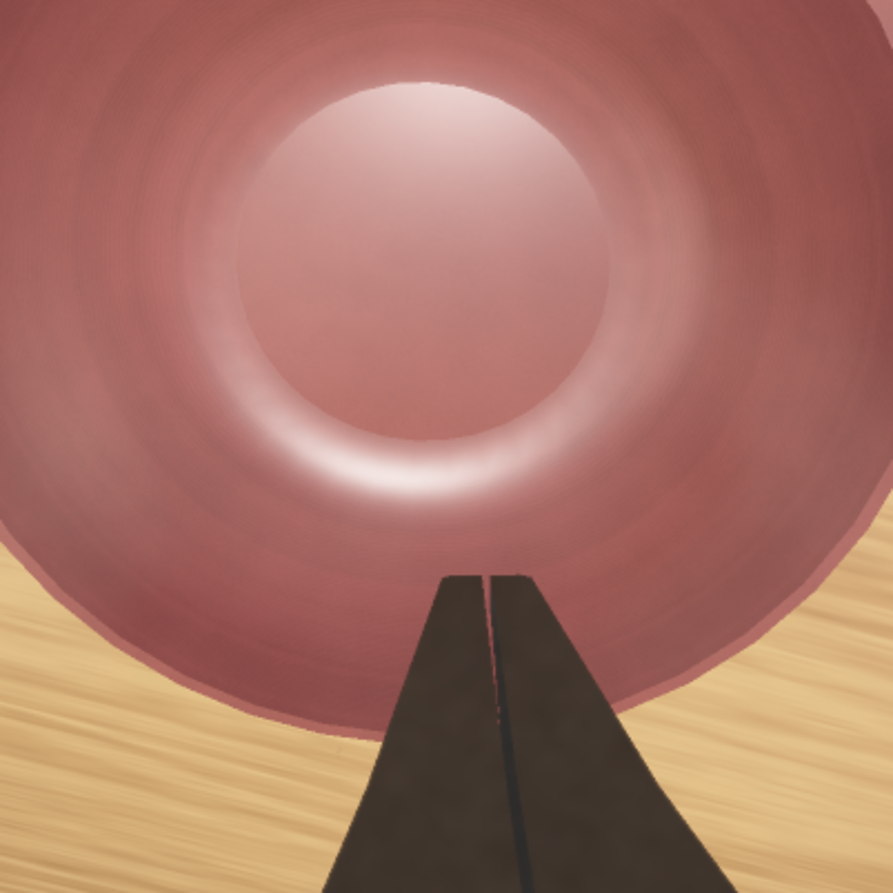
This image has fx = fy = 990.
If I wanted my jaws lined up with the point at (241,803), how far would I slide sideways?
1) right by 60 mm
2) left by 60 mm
2
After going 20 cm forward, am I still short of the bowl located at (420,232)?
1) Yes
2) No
2
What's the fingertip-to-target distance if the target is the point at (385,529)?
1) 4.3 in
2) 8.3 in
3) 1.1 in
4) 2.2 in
1
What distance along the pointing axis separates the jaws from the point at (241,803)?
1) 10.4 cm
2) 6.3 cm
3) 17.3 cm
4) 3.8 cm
1
